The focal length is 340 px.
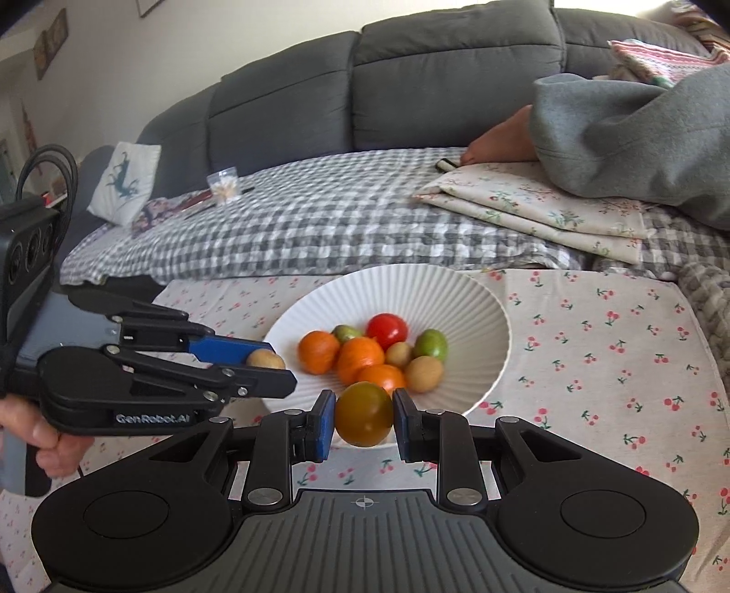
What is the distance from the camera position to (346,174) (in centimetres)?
69.0

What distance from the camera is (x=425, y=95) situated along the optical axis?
28.05 inches

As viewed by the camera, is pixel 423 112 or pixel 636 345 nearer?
pixel 636 345

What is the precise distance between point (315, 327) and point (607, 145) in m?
0.43

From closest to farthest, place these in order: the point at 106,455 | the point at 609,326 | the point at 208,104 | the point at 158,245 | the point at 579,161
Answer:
the point at 609,326
the point at 106,455
the point at 579,161
the point at 158,245
the point at 208,104

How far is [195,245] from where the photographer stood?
573 millimetres

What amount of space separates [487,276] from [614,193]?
0.22 metres

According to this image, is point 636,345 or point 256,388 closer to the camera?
point 256,388

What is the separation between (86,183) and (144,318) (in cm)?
166.4

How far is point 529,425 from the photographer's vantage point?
0.08 m

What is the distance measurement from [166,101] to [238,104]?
2.093ft

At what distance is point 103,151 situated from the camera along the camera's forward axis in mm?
1196

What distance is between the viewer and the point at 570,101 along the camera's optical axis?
0.33 m

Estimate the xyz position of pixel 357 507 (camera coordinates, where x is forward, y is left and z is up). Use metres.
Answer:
(0.055, 0.002, -0.035)

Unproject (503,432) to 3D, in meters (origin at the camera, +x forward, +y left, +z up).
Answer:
(0.081, -0.036, -0.031)

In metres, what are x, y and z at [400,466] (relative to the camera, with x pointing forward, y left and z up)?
(0.226, -0.025, -0.108)

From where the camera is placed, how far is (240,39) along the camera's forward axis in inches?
38.69

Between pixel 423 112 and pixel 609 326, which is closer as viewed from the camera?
pixel 609 326

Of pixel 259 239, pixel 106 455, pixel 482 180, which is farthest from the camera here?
pixel 259 239

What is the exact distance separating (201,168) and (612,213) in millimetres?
1306

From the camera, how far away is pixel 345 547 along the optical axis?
0.148ft

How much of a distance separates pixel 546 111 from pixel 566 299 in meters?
0.26

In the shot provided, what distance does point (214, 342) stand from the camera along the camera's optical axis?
7.98 inches
